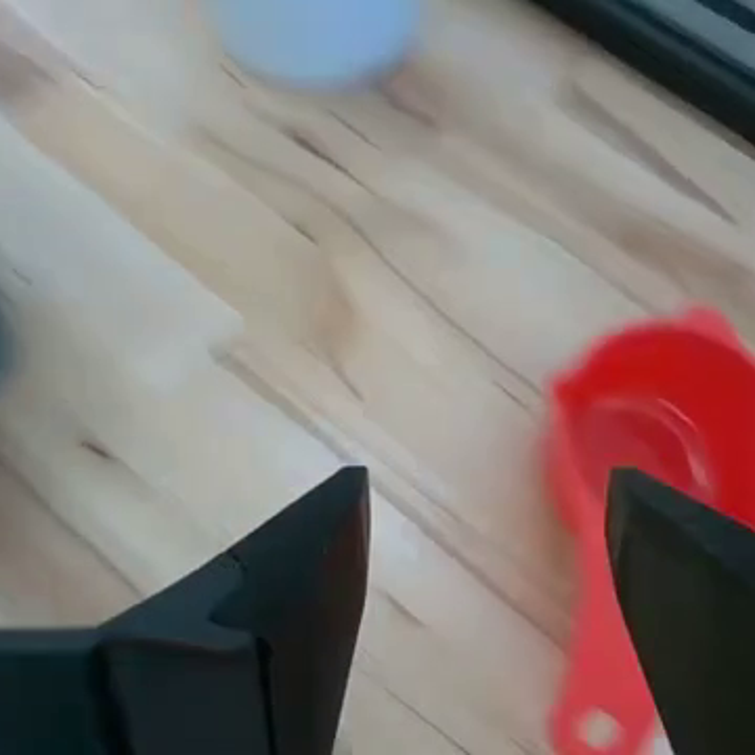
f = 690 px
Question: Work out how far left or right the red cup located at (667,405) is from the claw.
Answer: 78 mm right

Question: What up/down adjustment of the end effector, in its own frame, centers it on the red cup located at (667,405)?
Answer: 42 mm down

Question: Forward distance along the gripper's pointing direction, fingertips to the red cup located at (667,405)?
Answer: around 138 mm

